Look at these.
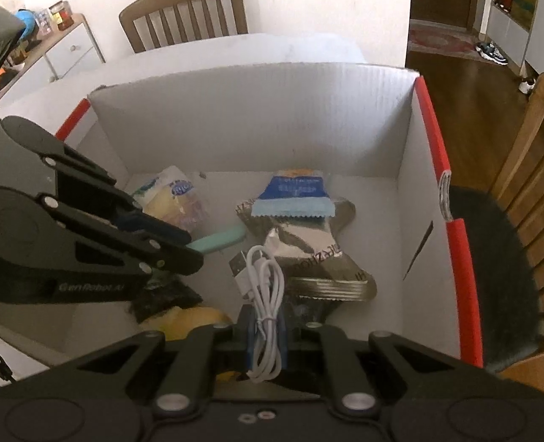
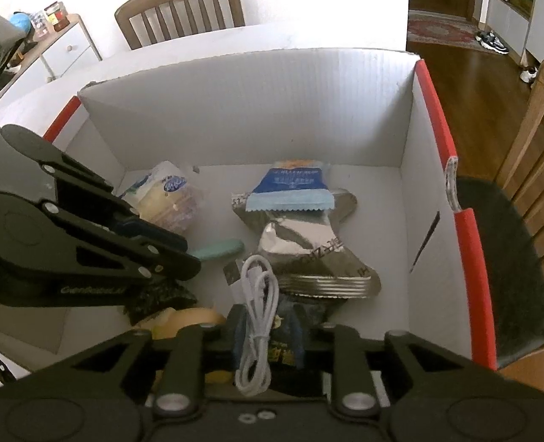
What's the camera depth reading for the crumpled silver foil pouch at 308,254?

around 7 inches

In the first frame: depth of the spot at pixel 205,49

around 19 inches

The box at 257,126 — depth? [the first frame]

around 10 inches

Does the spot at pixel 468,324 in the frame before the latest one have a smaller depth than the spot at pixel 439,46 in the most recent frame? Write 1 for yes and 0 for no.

1

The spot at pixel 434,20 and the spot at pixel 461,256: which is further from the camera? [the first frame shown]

the spot at pixel 434,20

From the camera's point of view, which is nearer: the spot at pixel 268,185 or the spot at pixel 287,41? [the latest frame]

the spot at pixel 268,185

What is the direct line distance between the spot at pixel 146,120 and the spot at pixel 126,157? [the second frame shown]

around 2 inches

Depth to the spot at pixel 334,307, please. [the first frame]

around 8 inches

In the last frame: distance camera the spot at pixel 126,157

around 11 inches

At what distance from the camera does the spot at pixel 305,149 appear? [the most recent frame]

around 10 inches

